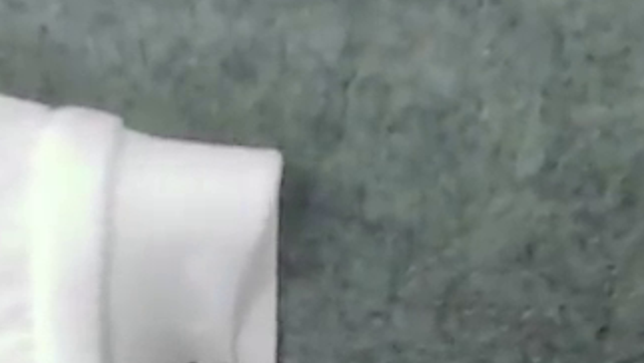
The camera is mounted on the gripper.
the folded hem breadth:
2 centimetres
